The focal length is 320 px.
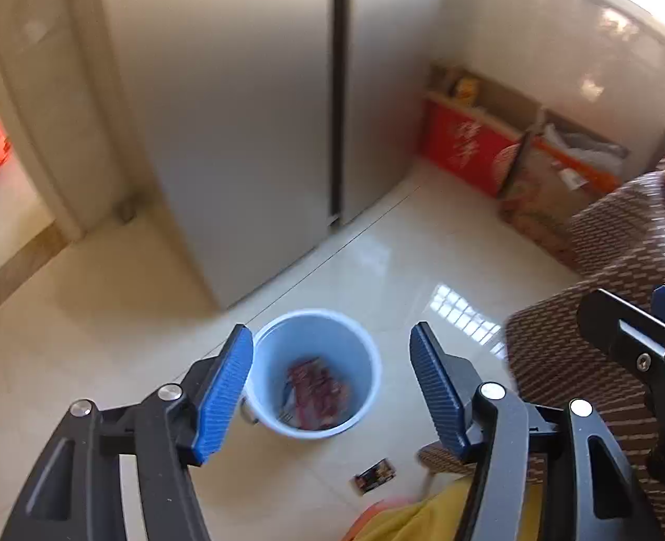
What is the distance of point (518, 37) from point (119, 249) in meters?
1.72

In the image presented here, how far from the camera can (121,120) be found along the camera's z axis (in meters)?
0.45

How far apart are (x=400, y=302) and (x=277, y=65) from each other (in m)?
0.70

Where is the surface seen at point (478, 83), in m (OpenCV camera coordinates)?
(0.617, -0.774, 1.095)

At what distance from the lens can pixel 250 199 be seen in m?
0.68

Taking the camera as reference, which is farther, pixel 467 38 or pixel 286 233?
pixel 467 38

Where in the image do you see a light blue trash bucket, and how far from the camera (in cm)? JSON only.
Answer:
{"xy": [312, 375], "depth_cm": 73.5}

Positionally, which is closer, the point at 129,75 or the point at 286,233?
the point at 129,75

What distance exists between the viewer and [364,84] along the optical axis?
691 mm

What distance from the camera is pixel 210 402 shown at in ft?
0.26

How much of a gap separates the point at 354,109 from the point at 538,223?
2.586 feet

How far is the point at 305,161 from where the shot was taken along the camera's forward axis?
72.6cm

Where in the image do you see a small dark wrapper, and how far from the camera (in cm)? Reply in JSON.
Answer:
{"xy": [374, 475], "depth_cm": 64.2}

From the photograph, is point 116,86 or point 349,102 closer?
point 116,86

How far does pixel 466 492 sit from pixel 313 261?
798 mm

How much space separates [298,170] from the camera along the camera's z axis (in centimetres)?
72.9

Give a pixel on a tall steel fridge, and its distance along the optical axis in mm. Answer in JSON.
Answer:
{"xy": [246, 98], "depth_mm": 497}

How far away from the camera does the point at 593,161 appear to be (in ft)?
2.49

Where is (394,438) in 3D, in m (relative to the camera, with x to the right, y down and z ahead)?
(0.148, 0.408, 0.698)

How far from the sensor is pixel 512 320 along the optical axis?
1.218ft
